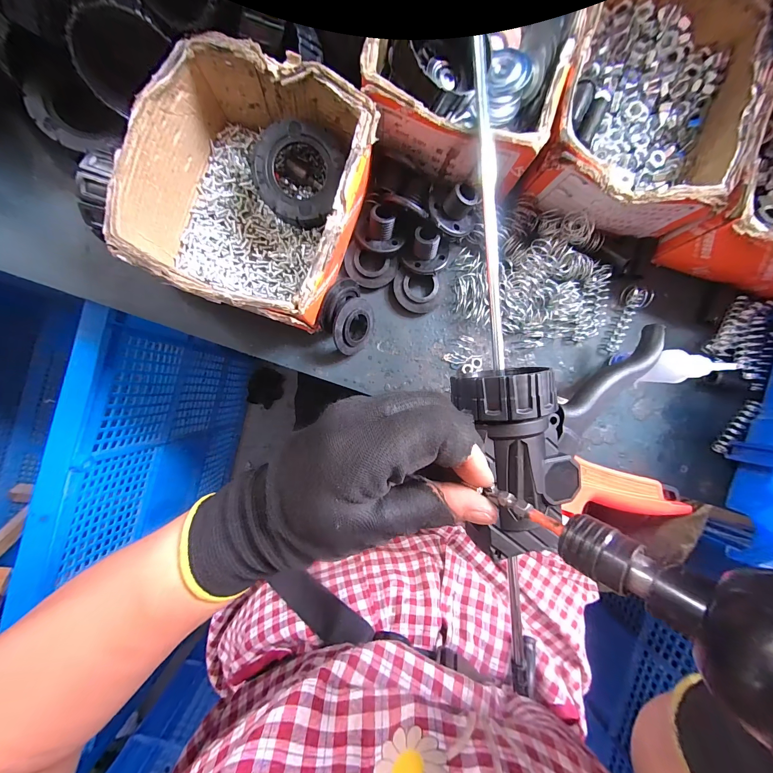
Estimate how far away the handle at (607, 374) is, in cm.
25.3
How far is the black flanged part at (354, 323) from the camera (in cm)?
27.3
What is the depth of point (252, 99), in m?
0.21
